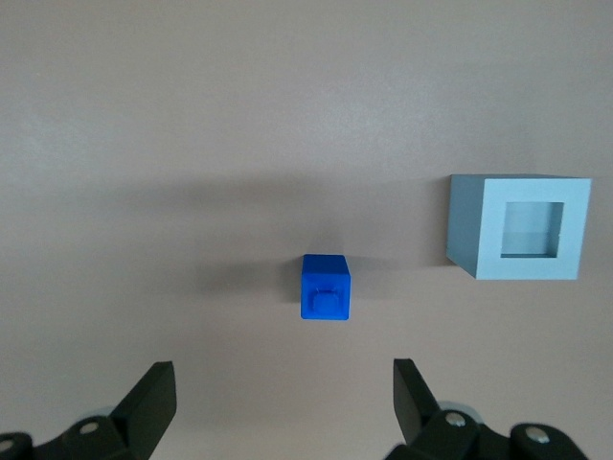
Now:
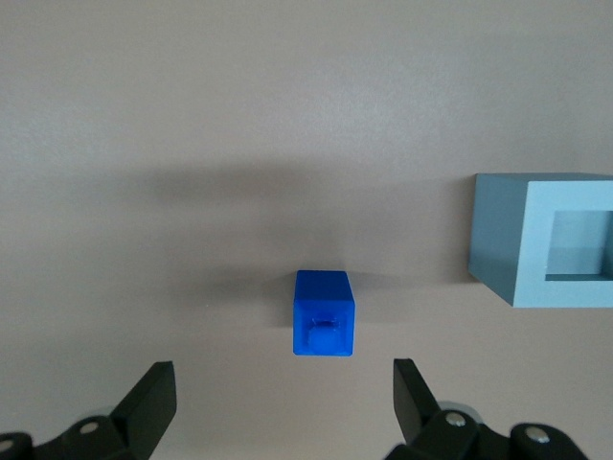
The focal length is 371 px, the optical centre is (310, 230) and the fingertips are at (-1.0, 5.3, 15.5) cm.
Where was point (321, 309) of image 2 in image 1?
[324, 281]
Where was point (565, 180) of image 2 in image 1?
[515, 178]
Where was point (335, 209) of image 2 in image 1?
[335, 203]
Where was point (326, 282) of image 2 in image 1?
[327, 260]
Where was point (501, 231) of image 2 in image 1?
[467, 220]
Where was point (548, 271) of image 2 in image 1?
[503, 251]
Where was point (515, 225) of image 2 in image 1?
[477, 214]
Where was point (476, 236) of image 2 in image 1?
[451, 225]
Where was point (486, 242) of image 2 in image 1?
[457, 230]
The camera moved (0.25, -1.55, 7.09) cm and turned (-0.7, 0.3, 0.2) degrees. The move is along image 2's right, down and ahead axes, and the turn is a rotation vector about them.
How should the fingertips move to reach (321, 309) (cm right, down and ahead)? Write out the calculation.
Same point in image 1: (324, 281)
Lens distortion: small
Corrected for the turn = (324, 281) rotated by (0.7, -0.3, -0.2) degrees = (322, 276)
Shift in y = 276 - 309 = -33 px
Pixels from centre = 276 - 230 = 46 px
Depth = (focal length · move down - pixels from centre · move ahead) / shift = (371 · (-1.55) - 46 · 7.09) / (-33) = (-575.05 - 326.14) / (-33) = -901.19 / (-33) = 27.3 cm
Right of the camera = (x - centre x) · depth / focal length = (321 - 310) · 27.3 / 371 = 0.8 cm
Down from the camera = (y - centre y) · depth / focal length = (309 - 230) · 27.3 / 371 = 5.8 cm
From the fingertips = (right, down, depth) - fingertips = (0.8, 5.8, 27.3) - (-1.0, 5.3, 15.5) = (1.8, 0.5, 11.8) cm
Is that point where the fingertips would close? no
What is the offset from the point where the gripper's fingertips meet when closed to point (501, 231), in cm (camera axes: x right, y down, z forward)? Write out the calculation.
Same point in image 1: (467, 220)
Lens distortion: small
Corrected for the turn = (467, 220) rotated by (0.7, -0.3, -0.2) degrees = (465, 215)
Shift in x = 465 - 501 = -36 px
Pixels from centre = 465 - 310 = 155 px
Depth = (focal length · move right - pixels from centre · move ahead) / shift = (371 · 0.25 - 155 · 7.09) / (-36) = (92.75 - 1098.95) / (-36) = -1006.2 / (-36) = 28.0 cm
Right of the camera = (x - centre x) · depth / focal length = (501 - 310) · 28.0 / 371 = 14.4 cm
Down from the camera = (y - centre y) · depth / focal length = (231 - 230) · 28.0 / 371 = 0.1 cm
From the fingertips = (right, down, depth) - fingertips = (14.4, 0.1, 28.0) - (-1.0, 5.3, 15.5) = (15.4, -5.2, 12.5) cm
Is that point where the fingertips would close? no
